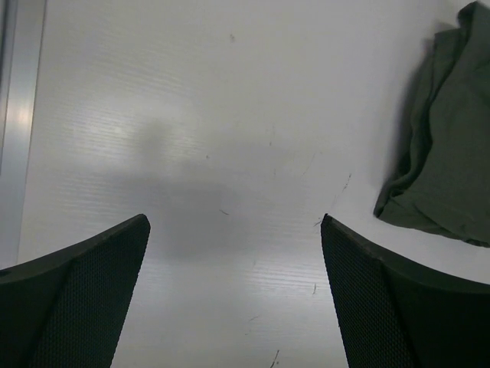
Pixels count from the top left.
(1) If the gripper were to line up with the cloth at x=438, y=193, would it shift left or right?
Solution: Right.
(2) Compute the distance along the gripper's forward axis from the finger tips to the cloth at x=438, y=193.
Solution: ~12.5 centimeters.
